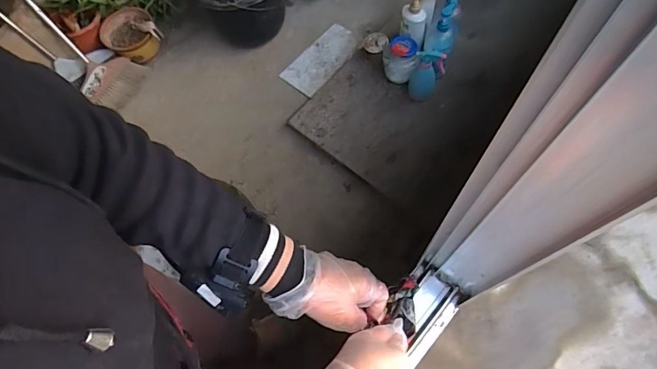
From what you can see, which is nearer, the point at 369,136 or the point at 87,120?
the point at 87,120

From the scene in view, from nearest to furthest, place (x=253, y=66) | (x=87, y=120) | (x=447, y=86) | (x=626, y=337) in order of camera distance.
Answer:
(x=87, y=120)
(x=626, y=337)
(x=447, y=86)
(x=253, y=66)

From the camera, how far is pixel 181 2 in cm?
148.2

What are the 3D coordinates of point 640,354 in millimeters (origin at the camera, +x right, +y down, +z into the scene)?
(825, 450, 1093)

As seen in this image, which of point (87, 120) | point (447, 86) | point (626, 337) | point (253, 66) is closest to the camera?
point (87, 120)

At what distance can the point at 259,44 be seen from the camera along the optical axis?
4.947 feet

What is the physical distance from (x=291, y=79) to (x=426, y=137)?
1.631 feet

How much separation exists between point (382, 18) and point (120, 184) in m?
1.331

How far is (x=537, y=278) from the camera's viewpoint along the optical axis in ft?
3.891

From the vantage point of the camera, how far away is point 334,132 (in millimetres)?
1307

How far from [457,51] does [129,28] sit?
114.3 centimetres

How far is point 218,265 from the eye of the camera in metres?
0.365

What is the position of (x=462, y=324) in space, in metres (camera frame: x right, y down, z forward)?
(0.372, 0.391, 1.151)

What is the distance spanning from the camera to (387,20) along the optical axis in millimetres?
1446

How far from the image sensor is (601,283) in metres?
1.161

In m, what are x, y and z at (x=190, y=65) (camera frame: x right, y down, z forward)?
(-0.509, -0.441, 1.527)

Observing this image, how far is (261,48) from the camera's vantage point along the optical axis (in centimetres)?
150.0

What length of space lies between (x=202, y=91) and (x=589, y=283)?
1.361 m

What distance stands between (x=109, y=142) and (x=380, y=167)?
98.8cm

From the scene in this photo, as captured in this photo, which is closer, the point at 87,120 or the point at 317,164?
the point at 87,120

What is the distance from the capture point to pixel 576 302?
1.142m

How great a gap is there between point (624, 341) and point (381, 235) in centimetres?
69.8
